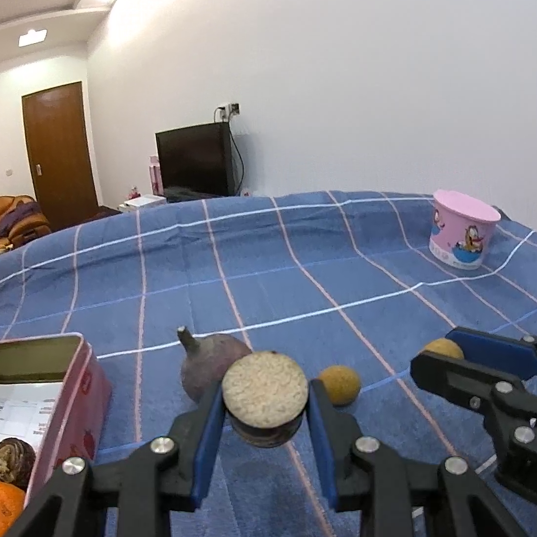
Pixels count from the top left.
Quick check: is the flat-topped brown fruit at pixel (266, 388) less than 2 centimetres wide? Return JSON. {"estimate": false}
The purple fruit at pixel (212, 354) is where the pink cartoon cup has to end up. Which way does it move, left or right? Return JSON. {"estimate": "left"}
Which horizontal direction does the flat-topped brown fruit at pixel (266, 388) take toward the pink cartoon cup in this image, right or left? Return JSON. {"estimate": "right"}
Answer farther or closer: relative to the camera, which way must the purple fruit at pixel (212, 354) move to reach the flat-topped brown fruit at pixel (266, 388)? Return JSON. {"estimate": "closer"}
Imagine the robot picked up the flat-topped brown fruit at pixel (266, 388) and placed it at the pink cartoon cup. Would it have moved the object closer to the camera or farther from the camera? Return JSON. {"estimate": "farther"}
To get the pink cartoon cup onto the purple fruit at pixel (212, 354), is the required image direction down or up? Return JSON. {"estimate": "down"}
